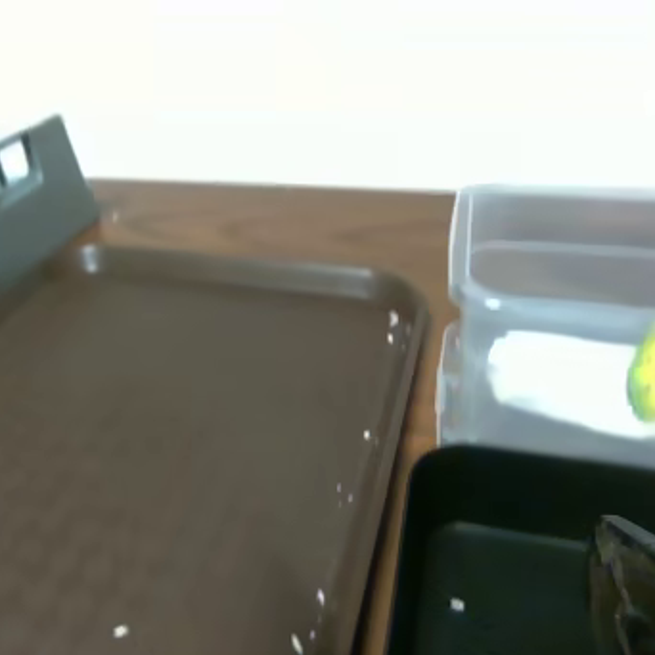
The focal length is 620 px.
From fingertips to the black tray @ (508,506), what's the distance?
20.4 cm.
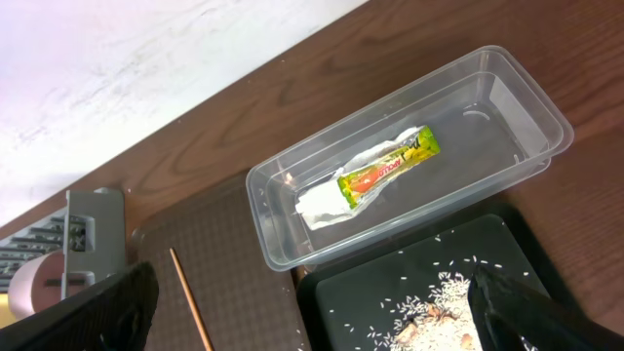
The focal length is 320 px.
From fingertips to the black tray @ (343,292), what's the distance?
34.0 cm.
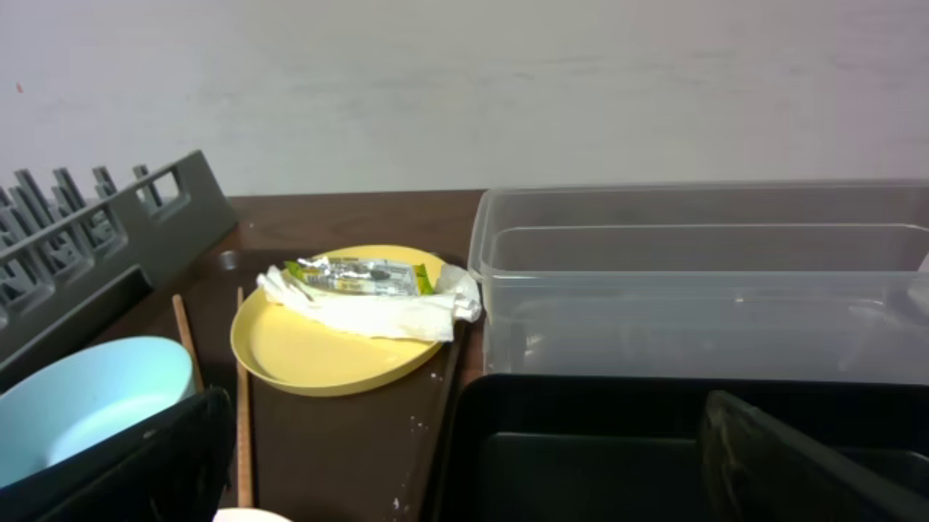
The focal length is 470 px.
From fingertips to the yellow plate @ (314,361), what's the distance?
28.9 cm.
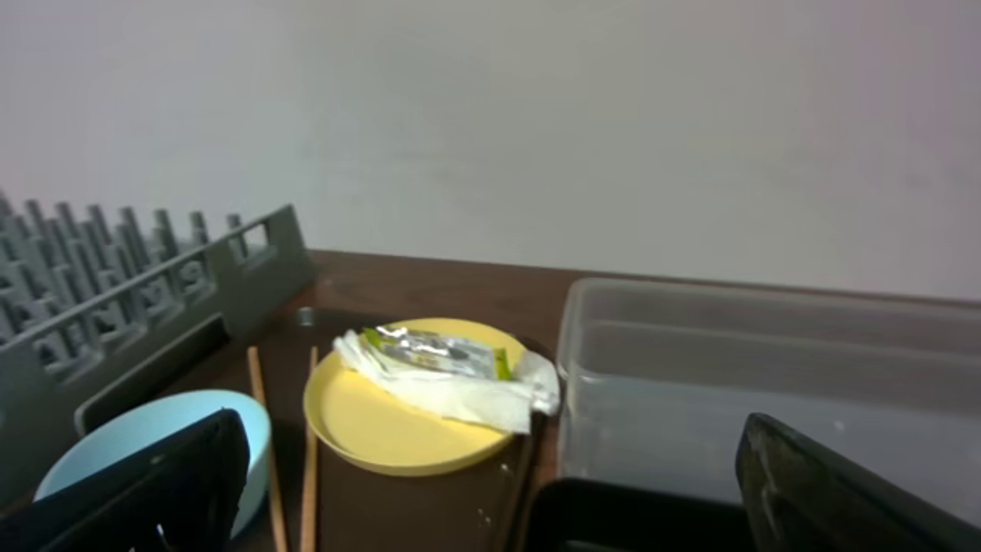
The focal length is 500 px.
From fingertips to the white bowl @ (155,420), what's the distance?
34.5 cm.
